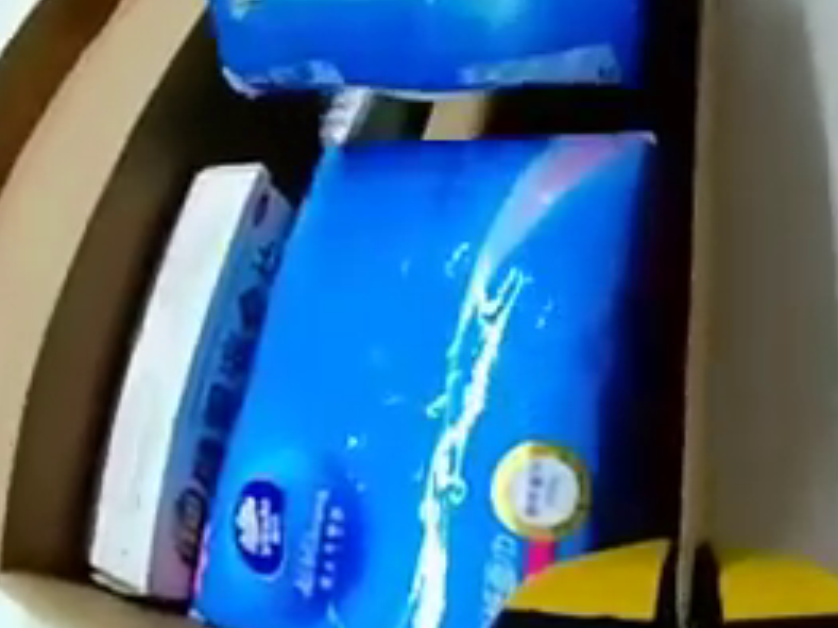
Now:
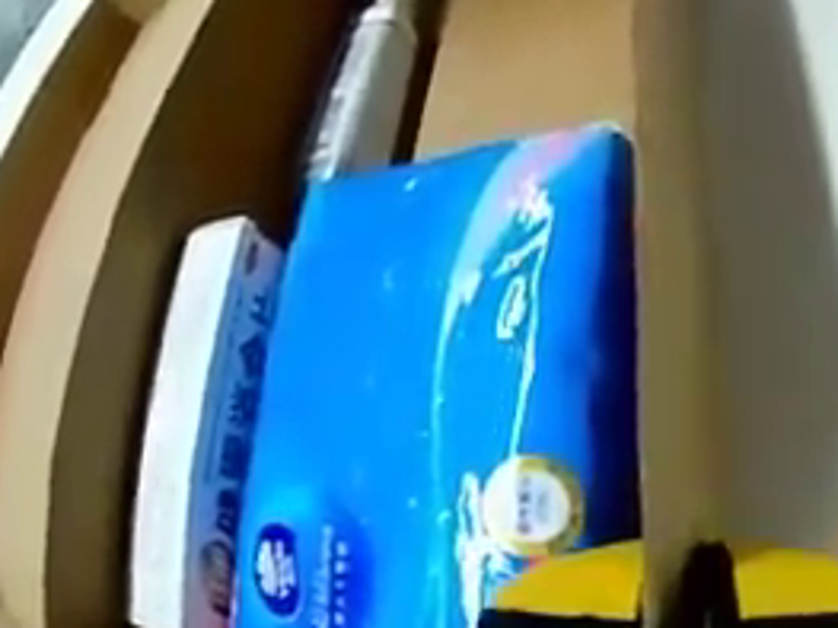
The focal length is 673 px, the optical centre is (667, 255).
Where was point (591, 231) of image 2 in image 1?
[619, 234]
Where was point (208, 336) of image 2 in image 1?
[209, 280]
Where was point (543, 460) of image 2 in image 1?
[555, 448]
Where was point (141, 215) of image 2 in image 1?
[149, 144]
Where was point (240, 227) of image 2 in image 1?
[254, 175]
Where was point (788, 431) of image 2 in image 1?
[767, 450]
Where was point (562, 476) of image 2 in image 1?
[574, 465]
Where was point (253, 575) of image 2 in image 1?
[232, 529]
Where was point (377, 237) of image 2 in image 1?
[400, 208]
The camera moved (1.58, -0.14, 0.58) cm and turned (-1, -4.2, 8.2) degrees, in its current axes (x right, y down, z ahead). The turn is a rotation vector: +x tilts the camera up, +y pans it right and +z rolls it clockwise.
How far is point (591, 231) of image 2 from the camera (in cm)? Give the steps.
Same point in image 1: (619, 234)
Lens distortion: small
With the camera's turn undone = (619, 234) rotated by (1, 4.2, -8.2) degrees = (665, 226)
Parallax in x = 665 - 591 = 74 px
Pixels from centre = 665 - 667 = -2 px
Depth = (focal length * move right - pixels from centre * move ahead) / parallax = (673 * 1.58 - (-2) * 0.58) / 74 = (1063.34 - (-1.16)) / 74 = 1064.5 / 74 = 14.4 cm
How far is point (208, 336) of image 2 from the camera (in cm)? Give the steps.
Same point in image 1: (209, 280)
Lens distortion: too large to triangulate
Estimated depth: about 14.5 cm
